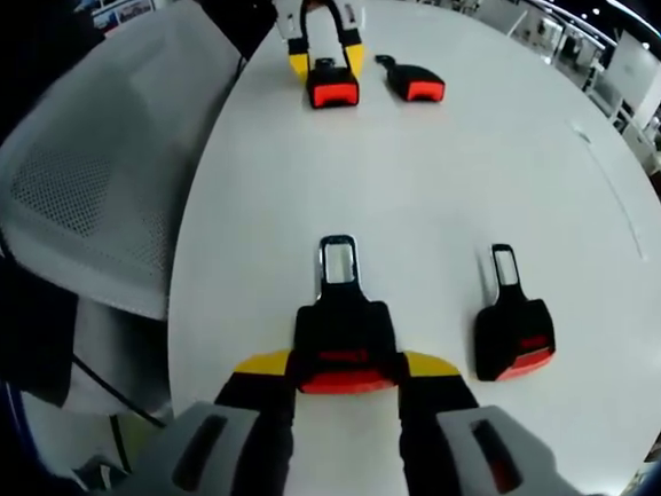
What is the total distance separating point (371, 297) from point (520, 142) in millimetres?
251

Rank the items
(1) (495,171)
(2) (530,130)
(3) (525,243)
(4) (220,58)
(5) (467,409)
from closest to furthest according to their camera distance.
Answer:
(5) (467,409), (3) (525,243), (1) (495,171), (2) (530,130), (4) (220,58)

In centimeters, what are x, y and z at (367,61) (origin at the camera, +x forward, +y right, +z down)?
(27.8, 5.2, -27.7)

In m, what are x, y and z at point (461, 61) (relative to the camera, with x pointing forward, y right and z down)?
(0.298, 0.237, -0.346)

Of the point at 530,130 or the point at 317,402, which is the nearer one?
the point at 317,402

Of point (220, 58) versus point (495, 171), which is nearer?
point (495, 171)

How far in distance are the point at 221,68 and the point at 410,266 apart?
1.285 ft

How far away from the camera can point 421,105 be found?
0.217 meters

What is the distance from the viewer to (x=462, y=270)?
0.140 metres

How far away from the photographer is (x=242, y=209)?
0.557 ft

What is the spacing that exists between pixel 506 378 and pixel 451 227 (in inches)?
4.21

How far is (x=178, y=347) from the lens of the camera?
12.8 cm

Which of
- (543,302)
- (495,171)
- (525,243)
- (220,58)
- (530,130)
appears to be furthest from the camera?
(220,58)

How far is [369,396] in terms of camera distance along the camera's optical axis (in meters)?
0.113

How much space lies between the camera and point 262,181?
18.0 cm

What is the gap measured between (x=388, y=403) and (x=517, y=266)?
0.129 metres

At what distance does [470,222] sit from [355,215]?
8.4 cm

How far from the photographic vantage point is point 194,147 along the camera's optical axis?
22.9 cm

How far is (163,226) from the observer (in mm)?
174

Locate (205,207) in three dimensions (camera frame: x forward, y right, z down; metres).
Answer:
(0.173, -0.100, -0.032)

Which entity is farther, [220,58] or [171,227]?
[220,58]

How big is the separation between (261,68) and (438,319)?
39.8 cm

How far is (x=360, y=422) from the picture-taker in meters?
0.107
